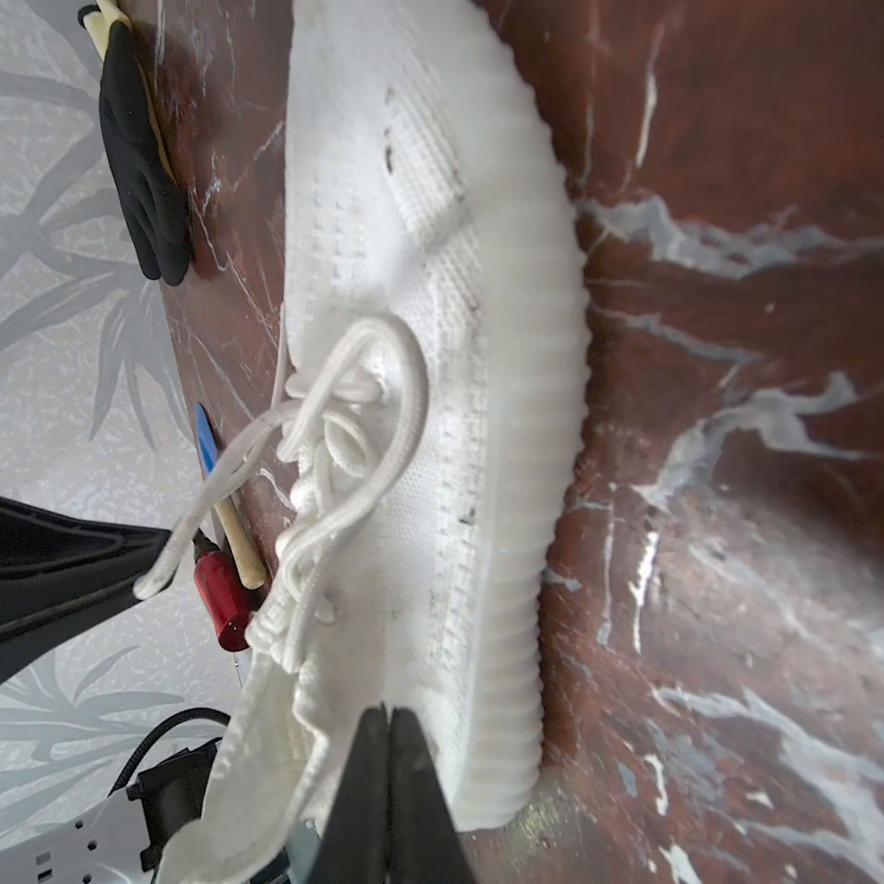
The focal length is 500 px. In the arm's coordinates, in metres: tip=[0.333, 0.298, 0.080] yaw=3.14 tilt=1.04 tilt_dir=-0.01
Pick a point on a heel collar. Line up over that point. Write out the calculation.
Heel collar: at (276, 734)
Spot straight below the gripper: (609, 592)
Offset right in the image ≈ -0.059 m
Offset up in the image ≈ -0.069 m
Image right, in the arm's axes = (cos(yaw), sin(yaw)) = (cos(3.14), sin(3.14)) = (-1.000, 0.002)
Image up, in the arm's axes = (-sin(yaw), cos(yaw)) = (-0.002, -1.000)
Move = offset right × image right + offset up × image up = -0.059 × (-1.000, 0.002) + (-0.069) × (-0.002, -1.000) = (0.059, 0.069) m
Goal = tip + move = (0.333, 0.298) + (0.059, 0.069) = (0.392, 0.367) m
Distance to move = √(0.059² + 0.069²) = 0.091 m
Already lined up (within 0.02 m)? 0.091 ≥ 0.02, so no
